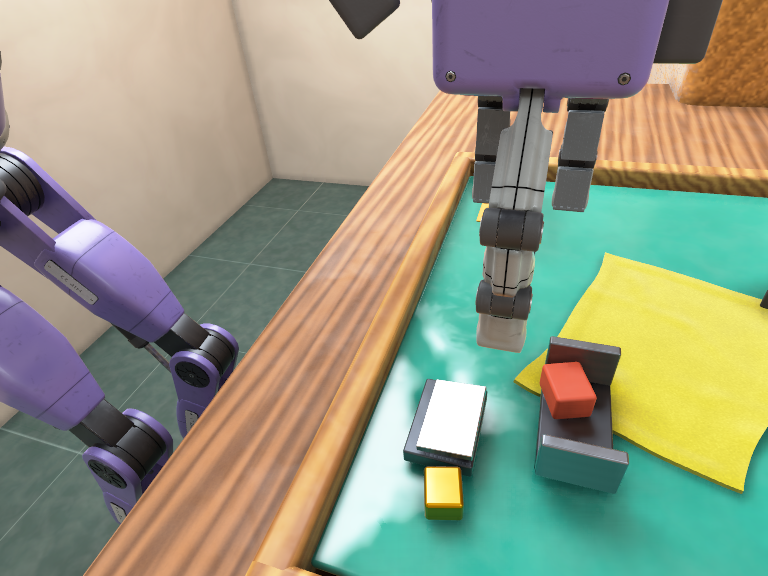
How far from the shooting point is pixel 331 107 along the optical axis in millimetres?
2236

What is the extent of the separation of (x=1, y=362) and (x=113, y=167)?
3.933ft

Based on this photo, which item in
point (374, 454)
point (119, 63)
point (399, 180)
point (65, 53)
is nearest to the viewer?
point (374, 454)

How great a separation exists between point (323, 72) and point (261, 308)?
3.718 ft

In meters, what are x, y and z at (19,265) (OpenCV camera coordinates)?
(-1.050, -0.065, 1.377)

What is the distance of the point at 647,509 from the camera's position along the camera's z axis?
34.5cm

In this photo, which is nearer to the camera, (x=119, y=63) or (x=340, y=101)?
(x=119, y=63)

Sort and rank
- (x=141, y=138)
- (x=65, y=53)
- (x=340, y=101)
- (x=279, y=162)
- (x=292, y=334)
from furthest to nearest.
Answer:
1. (x=279, y=162)
2. (x=340, y=101)
3. (x=141, y=138)
4. (x=65, y=53)
5. (x=292, y=334)

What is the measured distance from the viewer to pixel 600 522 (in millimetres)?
340

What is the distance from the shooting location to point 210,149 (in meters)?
2.084

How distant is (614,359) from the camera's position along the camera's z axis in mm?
393

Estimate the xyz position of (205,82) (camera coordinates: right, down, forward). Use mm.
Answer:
(-745, -858, 1996)

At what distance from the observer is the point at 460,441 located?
37.0 cm

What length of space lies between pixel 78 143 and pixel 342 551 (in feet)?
5.300

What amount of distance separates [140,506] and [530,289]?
0.385 metres

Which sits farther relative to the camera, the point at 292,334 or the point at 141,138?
the point at 141,138

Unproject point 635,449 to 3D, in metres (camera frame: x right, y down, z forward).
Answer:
(0.201, 0.129, 0.382)

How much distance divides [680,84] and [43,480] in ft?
5.954

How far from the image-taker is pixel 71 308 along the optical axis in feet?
5.099

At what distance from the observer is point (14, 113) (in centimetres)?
130.7

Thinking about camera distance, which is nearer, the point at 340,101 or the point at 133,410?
the point at 133,410

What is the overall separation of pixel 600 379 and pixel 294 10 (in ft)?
6.937

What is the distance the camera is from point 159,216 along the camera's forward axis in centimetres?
185.9
